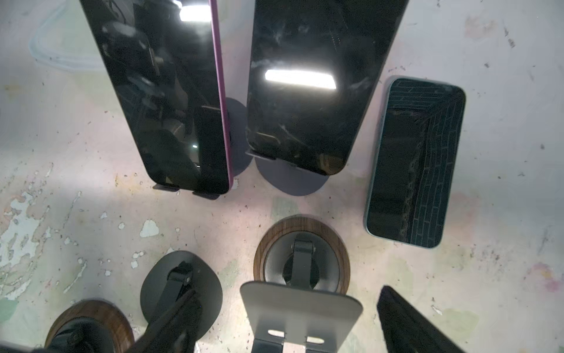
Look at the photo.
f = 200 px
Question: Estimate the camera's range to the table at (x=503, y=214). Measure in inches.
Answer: approximately 7.5 in

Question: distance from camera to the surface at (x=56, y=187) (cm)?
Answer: approximately 21.9 cm

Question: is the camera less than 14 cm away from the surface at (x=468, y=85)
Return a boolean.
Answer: false

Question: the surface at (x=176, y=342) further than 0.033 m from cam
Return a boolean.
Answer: true

